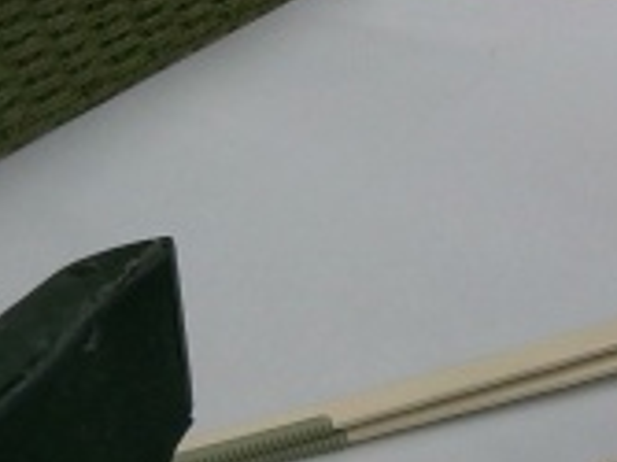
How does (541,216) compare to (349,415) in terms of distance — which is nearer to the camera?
(349,415)

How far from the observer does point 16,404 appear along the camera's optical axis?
0.228ft

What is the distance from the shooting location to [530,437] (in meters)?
0.25

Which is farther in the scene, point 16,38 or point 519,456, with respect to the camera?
point 16,38

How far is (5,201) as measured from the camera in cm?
43.7

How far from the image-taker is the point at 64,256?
0.39m

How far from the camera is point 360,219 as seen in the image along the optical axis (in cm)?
35.9

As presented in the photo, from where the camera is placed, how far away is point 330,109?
43.8 cm

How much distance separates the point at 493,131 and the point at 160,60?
22.4cm

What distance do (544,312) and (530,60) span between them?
192 millimetres

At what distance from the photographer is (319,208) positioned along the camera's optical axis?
14.66 inches

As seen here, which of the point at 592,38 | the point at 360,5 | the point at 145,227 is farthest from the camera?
the point at 360,5

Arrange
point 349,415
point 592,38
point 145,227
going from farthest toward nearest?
point 592,38
point 145,227
point 349,415

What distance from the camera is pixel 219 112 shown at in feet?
1.51

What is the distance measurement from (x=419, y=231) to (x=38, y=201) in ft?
0.65

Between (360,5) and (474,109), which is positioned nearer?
(474,109)

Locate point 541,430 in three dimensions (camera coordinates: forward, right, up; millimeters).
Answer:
(251, 75, -65)

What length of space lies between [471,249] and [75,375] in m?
0.26

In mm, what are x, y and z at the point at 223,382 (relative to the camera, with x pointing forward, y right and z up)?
(304, -29, -55)

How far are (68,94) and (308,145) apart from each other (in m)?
0.15

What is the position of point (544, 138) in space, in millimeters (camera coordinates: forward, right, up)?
(371, 113, 44)

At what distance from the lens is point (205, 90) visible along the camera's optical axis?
19.13 inches

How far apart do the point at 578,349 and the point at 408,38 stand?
272 mm
